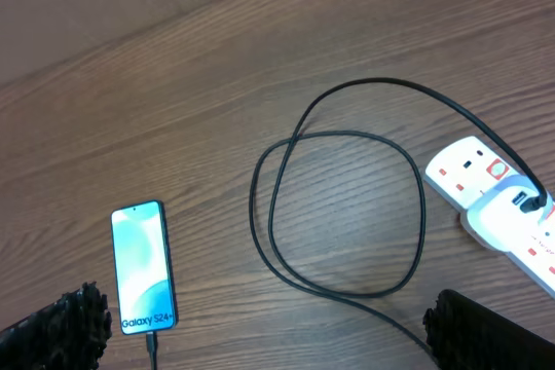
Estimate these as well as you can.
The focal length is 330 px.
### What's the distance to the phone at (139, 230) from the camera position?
About 42.8 cm.

